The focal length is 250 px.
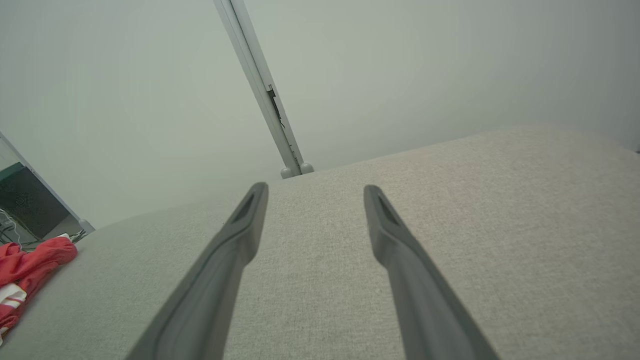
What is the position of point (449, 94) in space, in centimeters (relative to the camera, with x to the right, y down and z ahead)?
(34.5, -21.2, 62.3)

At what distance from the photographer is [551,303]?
16.7 centimetres

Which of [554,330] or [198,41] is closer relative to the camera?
[554,330]

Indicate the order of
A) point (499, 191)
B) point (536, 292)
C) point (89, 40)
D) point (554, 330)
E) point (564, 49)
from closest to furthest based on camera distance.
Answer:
point (554, 330) < point (536, 292) < point (499, 191) < point (564, 49) < point (89, 40)

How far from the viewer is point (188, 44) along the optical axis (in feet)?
2.02

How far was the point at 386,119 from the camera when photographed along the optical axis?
67.5 cm

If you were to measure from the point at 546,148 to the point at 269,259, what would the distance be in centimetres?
39.2

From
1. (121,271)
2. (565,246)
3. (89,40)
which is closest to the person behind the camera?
(565,246)

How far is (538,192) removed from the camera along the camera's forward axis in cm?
25.4

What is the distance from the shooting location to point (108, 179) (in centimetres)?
88.0

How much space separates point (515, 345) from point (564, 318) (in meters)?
0.04

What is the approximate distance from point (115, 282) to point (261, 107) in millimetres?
512

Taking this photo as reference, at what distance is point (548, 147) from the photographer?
0.32 meters

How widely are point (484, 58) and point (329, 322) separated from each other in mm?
677

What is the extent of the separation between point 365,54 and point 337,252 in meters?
0.51

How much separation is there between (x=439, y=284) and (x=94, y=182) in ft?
3.94

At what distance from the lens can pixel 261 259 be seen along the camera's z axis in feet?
0.95

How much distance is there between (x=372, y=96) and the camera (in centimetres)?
64.5

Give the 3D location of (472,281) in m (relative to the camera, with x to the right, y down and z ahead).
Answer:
(0.131, 0.088, 0.199)

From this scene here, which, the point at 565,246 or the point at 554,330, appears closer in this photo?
the point at 554,330

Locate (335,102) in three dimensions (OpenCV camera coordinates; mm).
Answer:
(50, -203, 663)

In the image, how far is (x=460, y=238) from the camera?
0.777ft
